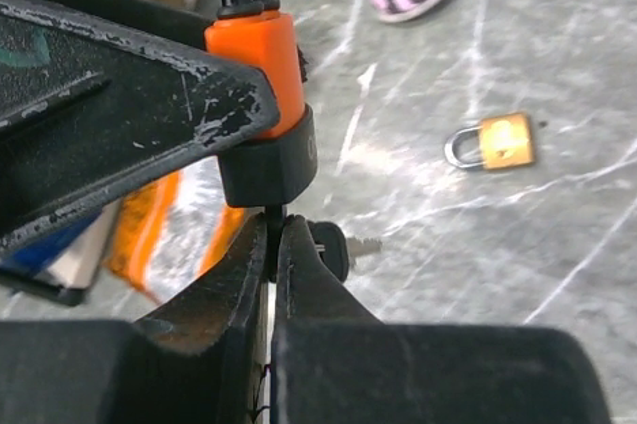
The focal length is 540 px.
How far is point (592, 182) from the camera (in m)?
0.346
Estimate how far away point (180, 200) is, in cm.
49.0
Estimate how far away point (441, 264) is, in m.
0.388
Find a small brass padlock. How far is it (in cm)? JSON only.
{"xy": [502, 135], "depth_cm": 36.9}
